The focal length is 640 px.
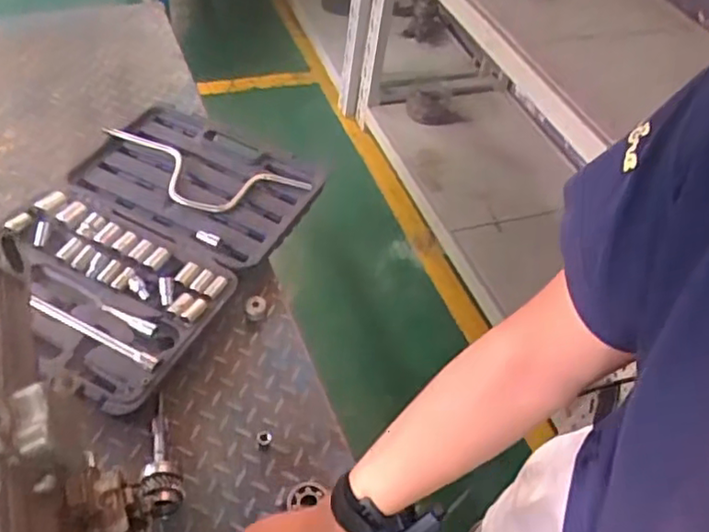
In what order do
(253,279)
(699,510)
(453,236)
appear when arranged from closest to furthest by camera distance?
(699,510), (253,279), (453,236)

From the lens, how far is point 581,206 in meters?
0.401

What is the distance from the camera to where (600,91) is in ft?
5.340

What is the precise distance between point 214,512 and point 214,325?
28.7 centimetres

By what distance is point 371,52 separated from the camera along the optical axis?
2.340 metres

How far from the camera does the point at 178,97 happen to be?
1.365m

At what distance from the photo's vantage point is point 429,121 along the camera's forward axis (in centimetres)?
243.3

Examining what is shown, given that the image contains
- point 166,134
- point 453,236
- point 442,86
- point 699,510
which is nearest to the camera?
point 699,510

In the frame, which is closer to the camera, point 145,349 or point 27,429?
point 27,429

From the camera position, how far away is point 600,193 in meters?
0.390

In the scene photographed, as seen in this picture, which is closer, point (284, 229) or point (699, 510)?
point (699, 510)

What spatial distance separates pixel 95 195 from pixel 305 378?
48.4 cm

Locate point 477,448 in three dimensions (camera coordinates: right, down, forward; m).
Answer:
(0.097, 0.144, 0.506)

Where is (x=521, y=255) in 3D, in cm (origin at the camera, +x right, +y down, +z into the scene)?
(54.5, -3.4, 209.0)

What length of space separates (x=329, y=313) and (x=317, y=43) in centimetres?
133.8

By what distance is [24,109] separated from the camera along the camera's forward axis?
51.05 inches

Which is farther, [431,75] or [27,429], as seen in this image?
[431,75]

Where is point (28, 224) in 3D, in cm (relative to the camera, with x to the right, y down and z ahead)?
(-52.0, -6.7, 101.7)

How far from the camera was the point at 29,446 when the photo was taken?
17.87 inches

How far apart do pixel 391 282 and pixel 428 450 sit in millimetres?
1539

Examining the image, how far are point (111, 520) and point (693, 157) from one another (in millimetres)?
622

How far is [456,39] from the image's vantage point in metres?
2.700

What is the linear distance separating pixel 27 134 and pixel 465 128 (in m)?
1.623
